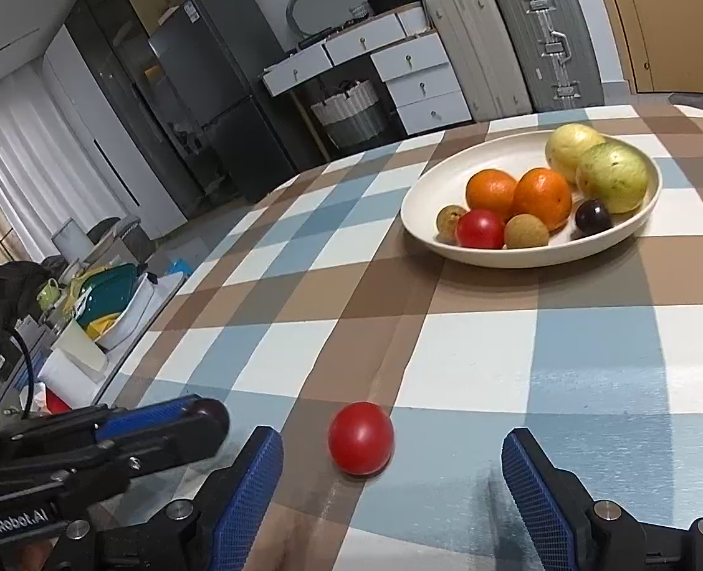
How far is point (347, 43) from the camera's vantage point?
158.3cm

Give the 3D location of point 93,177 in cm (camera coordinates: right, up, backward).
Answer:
(-233.5, 105.7, -279.2)

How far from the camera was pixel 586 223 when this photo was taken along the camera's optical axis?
19.0 centimetres

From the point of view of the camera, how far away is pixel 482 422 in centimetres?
15.0

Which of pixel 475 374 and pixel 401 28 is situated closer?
pixel 475 374

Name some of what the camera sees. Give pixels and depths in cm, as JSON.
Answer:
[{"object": "oval cream plate", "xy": [499, 256], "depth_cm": 19.0}, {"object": "smooth red tomato", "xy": [361, 436], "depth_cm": 14.4}, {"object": "checked tablecloth", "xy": [654, 344], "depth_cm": 13.3}]

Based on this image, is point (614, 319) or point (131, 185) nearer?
point (614, 319)

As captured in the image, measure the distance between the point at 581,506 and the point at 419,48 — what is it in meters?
1.846

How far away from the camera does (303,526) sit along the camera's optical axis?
0.486 ft

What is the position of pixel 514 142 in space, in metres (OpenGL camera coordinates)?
(0.145, 0.136, -0.313)

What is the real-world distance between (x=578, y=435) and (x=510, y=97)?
175.2cm

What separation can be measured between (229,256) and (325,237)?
16.8 centimetres

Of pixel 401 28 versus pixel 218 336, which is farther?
pixel 401 28

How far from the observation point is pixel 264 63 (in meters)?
1.971

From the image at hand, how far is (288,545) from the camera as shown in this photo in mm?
143

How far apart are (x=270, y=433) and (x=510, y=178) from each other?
0.220m

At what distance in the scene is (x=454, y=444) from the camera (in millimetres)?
148

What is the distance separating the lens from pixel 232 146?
220.0 centimetres
